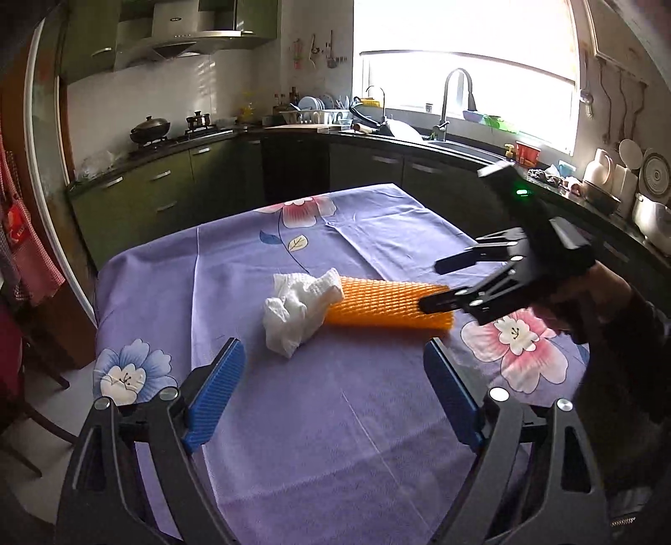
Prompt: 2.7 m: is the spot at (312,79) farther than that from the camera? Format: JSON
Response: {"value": false}

